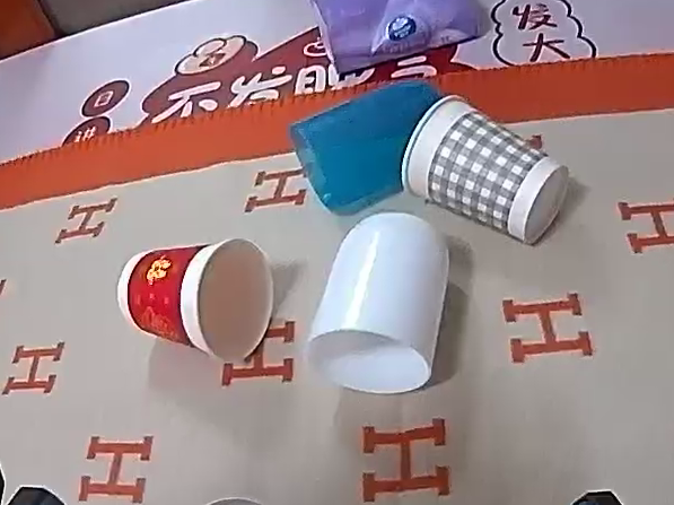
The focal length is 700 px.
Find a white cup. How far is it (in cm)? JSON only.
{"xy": [383, 303], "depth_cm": 36.0}
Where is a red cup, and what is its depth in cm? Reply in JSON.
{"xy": [202, 297], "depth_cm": 39.1}
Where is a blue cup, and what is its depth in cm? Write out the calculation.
Location: (360, 150)
Edge pixels: (356, 96), (398, 192)
Span in pixels = √((398 - 356)² + (192 - 96)²) = 105 px
Physical span ≈ 7.3 cm
Distance = focal length × physical span / span in pixels = 700 × 7.3 / 105 = 48.7 cm
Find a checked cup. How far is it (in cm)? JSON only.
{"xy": [484, 167], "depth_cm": 40.3}
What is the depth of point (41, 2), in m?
0.86
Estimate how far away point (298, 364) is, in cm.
42.1
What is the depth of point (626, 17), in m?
0.57
